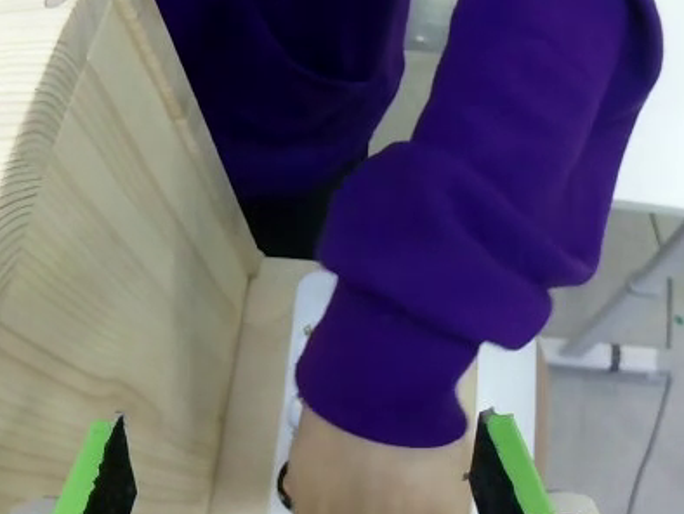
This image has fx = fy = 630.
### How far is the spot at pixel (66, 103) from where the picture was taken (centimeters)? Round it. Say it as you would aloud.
Seventeen centimetres.

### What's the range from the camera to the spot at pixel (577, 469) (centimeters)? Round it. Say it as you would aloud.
One hundred twenty-five centimetres.

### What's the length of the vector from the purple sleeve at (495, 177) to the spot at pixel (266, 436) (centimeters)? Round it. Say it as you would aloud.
Twenty-four centimetres.

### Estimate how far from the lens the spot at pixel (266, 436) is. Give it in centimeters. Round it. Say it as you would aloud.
Forty centimetres.

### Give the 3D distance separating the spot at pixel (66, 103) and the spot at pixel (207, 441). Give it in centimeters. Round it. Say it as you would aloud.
Twenty-six centimetres.

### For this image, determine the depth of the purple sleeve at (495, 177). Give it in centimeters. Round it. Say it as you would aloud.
Twenty-five centimetres.

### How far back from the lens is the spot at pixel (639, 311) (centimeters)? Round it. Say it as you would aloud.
One hundred thirty-eight centimetres.

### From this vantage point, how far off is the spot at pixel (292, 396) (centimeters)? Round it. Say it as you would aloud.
Thirty-nine centimetres.

